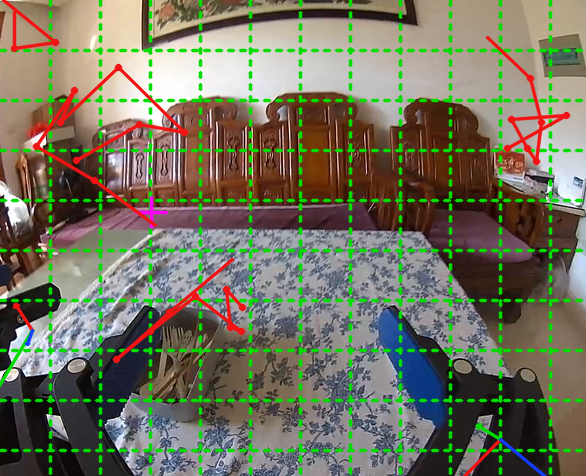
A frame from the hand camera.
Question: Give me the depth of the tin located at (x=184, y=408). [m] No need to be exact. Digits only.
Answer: 0.3

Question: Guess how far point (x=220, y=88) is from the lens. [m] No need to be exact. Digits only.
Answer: 1.4

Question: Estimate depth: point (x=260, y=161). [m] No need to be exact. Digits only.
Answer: 1.5

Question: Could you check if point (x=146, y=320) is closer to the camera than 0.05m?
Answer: no

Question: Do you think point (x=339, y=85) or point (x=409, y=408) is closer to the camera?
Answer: point (x=409, y=408)

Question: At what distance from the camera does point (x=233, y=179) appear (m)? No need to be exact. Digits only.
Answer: 1.5

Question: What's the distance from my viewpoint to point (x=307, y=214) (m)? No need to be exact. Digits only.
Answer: 1.4

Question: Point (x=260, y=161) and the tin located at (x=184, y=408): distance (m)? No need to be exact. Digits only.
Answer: 1.4

